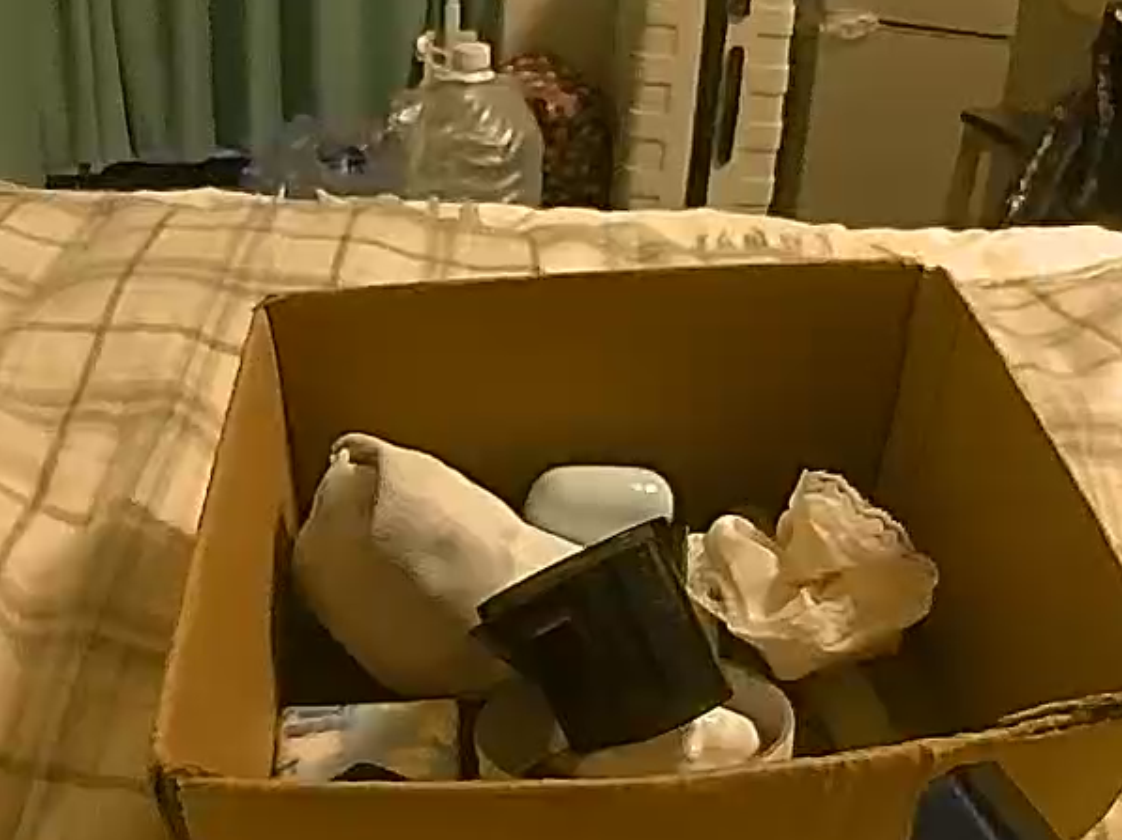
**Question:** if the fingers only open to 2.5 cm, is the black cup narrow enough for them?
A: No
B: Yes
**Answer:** A

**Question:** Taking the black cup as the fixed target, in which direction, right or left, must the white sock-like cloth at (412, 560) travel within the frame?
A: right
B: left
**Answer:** A

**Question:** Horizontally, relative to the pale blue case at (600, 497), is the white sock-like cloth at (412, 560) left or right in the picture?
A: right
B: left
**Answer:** B

